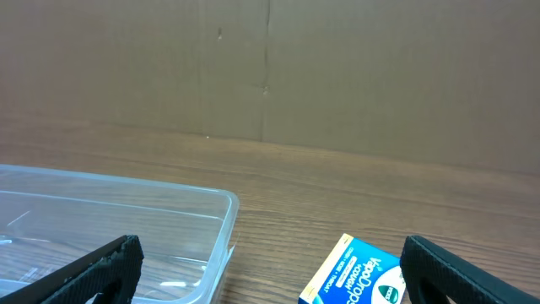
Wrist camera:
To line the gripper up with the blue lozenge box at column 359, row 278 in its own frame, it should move 9.3 cm right and 16.3 cm down.
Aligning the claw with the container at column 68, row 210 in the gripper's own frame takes 23.8 cm left and 12.7 cm down.
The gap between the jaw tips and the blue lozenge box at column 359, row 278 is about 22.7 cm.
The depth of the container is 32.2 cm.
